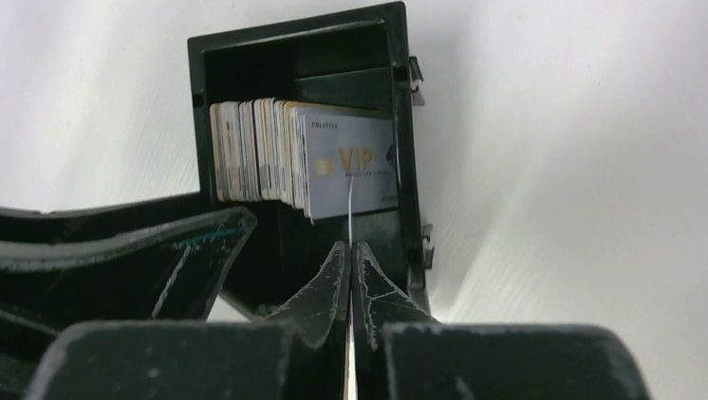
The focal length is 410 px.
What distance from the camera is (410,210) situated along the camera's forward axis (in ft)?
0.671

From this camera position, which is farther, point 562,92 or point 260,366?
point 562,92

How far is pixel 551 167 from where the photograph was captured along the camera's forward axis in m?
0.258

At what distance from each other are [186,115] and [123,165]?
2.78 inches

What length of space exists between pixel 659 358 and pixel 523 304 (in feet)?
0.281

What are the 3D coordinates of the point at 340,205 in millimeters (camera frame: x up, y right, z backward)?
(-3, -7, -221)

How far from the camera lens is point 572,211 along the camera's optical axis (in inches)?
10.12

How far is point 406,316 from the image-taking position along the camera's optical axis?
3.20 inches

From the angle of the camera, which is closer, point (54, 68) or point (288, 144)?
point (288, 144)

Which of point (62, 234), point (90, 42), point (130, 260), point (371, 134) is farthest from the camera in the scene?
point (90, 42)

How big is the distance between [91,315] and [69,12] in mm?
299

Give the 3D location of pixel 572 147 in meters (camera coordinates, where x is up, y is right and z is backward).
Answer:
(0.033, 0.136, -0.254)

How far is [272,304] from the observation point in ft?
0.846

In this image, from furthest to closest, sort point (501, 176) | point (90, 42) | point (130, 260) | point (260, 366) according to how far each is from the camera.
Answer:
point (90, 42) → point (501, 176) → point (130, 260) → point (260, 366)

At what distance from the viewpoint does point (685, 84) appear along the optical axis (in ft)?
0.780

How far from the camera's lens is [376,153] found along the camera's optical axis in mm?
242

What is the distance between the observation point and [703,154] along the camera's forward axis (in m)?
0.238

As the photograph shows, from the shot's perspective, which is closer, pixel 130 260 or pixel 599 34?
pixel 130 260

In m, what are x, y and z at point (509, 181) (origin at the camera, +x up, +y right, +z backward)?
(0.012, 0.100, -0.264)

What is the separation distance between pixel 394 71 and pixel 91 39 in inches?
10.82

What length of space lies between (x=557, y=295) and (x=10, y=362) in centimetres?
27.7

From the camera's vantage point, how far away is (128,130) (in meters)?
0.329

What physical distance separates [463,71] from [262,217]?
0.160 m
